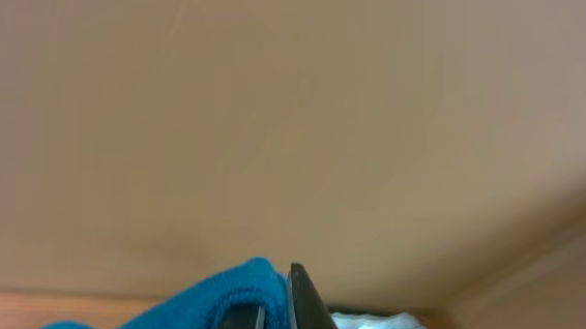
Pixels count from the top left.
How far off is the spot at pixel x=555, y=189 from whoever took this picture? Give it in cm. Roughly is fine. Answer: 57
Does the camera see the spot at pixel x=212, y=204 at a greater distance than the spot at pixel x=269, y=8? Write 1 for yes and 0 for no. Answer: 1
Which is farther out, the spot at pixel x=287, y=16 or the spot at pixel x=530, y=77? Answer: spot at pixel x=530, y=77
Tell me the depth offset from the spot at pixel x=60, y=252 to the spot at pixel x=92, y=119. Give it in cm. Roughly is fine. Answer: -8
